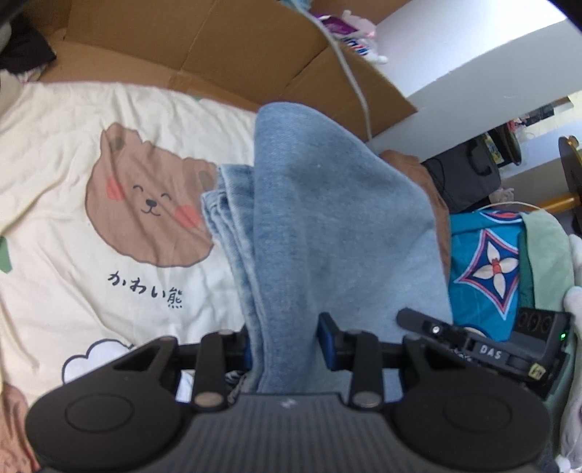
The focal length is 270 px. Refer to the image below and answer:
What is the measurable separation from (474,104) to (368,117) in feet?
0.81

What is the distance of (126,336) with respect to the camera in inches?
10.28

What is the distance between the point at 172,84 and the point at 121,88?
104mm

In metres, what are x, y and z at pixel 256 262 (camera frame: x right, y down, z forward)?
(-0.015, 0.002, 0.118)

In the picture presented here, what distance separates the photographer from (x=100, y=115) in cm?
27.3

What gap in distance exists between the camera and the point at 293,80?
42.5 cm

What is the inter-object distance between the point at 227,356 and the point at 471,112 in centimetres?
64.2

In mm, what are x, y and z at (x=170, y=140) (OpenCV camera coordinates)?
(-174, -169, 338)

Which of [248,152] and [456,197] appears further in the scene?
[456,197]

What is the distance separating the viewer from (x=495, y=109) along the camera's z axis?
398mm

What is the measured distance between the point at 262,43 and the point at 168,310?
1.468 feet

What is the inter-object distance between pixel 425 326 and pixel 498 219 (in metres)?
0.60

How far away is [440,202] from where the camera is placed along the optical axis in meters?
0.53

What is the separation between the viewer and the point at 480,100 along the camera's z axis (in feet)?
1.28

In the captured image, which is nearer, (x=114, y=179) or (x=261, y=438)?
(x=261, y=438)

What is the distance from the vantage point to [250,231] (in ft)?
0.40

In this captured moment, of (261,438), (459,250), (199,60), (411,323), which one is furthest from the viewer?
(459,250)

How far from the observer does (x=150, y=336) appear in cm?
27.8

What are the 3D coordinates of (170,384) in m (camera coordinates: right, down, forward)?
(-0.039, 0.041, 0.075)

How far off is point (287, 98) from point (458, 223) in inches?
21.51

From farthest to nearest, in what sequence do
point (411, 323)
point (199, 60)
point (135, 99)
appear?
point (199, 60)
point (135, 99)
point (411, 323)

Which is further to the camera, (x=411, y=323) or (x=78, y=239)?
(x=78, y=239)

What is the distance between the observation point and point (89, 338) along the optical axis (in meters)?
0.23
